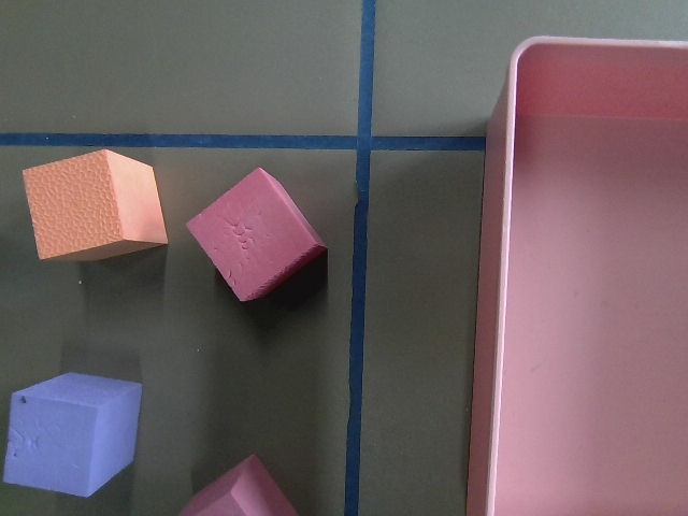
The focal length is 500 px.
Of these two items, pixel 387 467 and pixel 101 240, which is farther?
pixel 387 467

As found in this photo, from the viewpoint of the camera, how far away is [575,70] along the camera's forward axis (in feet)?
0.92

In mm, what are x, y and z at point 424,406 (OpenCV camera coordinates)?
(57, 109, 358)

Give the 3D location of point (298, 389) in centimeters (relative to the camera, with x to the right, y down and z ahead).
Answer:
(-3.5, 9.8, 36.6)

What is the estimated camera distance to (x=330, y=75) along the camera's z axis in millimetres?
364

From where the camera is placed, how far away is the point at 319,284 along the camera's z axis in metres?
0.36

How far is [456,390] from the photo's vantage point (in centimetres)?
35.6

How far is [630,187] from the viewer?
1.128 ft

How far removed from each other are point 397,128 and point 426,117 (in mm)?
22

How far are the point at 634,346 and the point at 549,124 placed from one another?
16.5 centimetres

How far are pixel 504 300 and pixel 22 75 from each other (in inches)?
15.48

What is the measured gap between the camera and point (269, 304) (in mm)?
368

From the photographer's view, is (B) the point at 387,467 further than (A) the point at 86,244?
Yes

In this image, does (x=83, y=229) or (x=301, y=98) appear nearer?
(x=83, y=229)

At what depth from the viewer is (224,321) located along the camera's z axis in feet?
1.22

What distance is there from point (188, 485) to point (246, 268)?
0.18 m

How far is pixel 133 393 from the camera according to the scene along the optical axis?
364mm

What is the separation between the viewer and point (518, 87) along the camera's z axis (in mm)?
308

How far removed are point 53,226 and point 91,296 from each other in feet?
0.26

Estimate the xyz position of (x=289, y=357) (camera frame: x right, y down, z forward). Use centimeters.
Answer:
(-4.1, 7.5, 36.7)

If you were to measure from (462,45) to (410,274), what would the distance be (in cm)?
16.9
